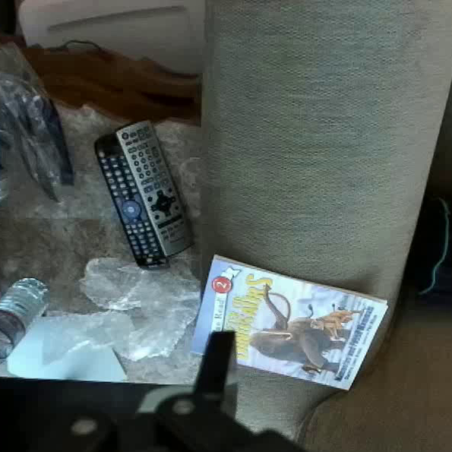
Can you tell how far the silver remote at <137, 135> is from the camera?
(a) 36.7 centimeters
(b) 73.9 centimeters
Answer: b
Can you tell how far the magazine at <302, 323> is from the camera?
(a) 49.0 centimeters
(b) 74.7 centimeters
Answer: b
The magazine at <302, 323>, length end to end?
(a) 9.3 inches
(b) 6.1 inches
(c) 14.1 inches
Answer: a
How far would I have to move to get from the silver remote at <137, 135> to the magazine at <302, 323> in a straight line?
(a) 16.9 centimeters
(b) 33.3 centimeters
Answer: b
